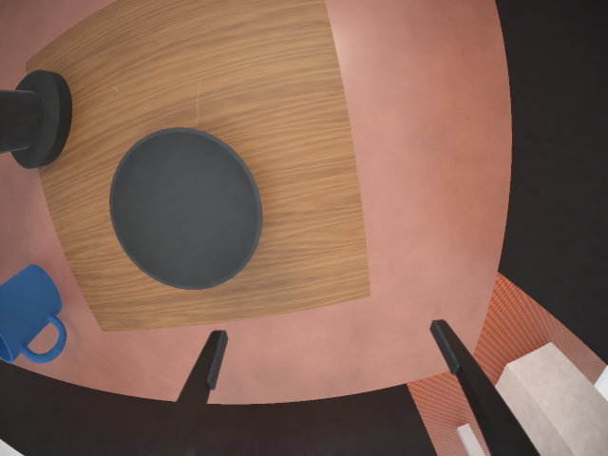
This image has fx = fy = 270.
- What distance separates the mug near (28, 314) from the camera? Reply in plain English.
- I'd say 16.3 centimeters.
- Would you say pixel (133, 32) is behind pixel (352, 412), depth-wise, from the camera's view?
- no
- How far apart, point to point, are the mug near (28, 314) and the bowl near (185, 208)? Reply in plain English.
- 21.3 centimeters
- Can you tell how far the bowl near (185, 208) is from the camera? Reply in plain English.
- Its depth is about 19.1 centimeters.
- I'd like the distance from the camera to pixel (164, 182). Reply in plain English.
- Pixel (164, 182) sits about 18.4 centimeters away.
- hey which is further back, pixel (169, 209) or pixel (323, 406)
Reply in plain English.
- Pixel (323, 406) is the more distant one.
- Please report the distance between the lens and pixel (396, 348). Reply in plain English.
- It's roughly 25.8 centimeters from the lens.
